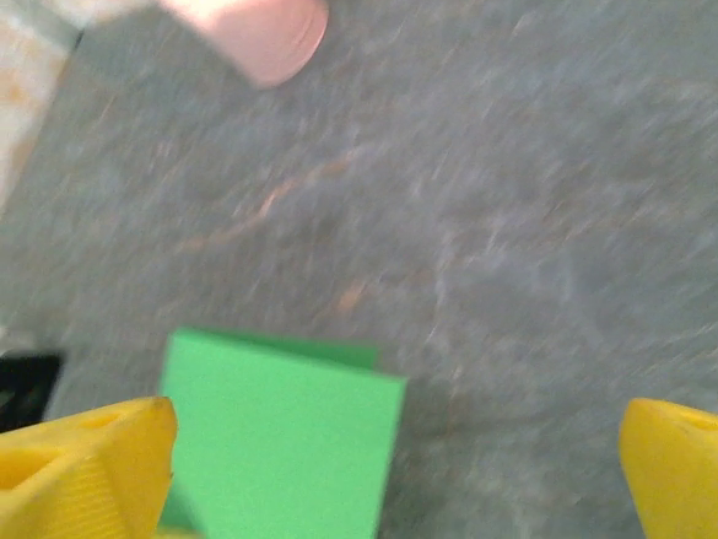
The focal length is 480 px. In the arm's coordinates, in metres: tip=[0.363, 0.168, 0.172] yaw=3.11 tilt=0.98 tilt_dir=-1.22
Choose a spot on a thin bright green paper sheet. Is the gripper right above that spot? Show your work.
Thin bright green paper sheet: at (287, 421)
Going straight down, the gripper lands at: (563, 440)
Gap right in the image ≈ -0.088 m
Gap up in the image ≈ 0.006 m
Image right, in the arm's axes = (cos(yaw), sin(yaw)) = (cos(3.11), sin(3.11)) = (-1.000, 0.032)
Image up, in the arm's axes = (-sin(yaw), cos(yaw)) = (-0.032, -1.000)
Move = gap right × image right + gap up × image up = -0.088 × (-1.000, 0.032) + 0.006 × (-0.032, -1.000) = (0.088, -0.009) m
Target = tip + move = (0.363, 0.168) + (0.088, -0.009) = (0.451, 0.159) m
Distance to move = √(0.088² + (-0.009)²) = 0.088 m
Lined up (within 0.02 m)? 0.088 ≥ 0.02, so no
